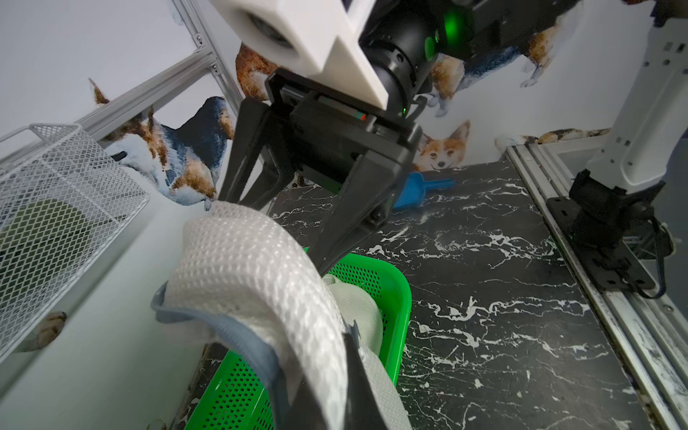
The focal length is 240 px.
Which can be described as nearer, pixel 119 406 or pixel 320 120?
pixel 320 120

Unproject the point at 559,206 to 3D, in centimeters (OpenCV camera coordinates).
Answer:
(47.0, -0.8, 50.5)

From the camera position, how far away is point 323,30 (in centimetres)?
7.8

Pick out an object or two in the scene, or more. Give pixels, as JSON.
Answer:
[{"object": "laundry bag", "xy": [252, 268]}]

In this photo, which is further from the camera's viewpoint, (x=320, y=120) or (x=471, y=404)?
(x=471, y=404)

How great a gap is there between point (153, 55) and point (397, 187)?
2.033 feet

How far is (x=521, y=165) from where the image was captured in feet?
2.067

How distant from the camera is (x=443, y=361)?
1.292ft

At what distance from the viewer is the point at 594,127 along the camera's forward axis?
0.611 meters

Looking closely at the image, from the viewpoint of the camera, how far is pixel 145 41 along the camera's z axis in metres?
0.481

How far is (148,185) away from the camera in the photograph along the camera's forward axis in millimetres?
470

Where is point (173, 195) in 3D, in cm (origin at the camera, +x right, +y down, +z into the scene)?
(-34.9, -3.0, 51.7)

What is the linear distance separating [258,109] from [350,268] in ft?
1.222

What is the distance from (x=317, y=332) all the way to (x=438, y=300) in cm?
45.3

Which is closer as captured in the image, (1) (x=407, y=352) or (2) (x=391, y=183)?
(2) (x=391, y=183)

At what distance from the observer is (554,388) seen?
337mm

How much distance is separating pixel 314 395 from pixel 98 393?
1.683ft

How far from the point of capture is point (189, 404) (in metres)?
0.465
